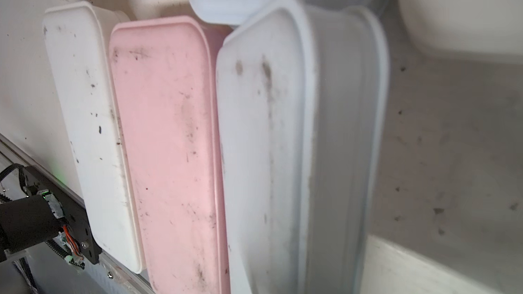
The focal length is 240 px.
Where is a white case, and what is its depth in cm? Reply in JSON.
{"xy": [77, 24], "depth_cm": 15.5}
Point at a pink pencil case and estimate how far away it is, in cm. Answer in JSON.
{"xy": [161, 51], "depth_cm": 12.4}
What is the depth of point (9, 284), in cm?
60.7
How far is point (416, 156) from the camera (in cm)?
10.5
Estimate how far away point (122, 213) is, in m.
0.195
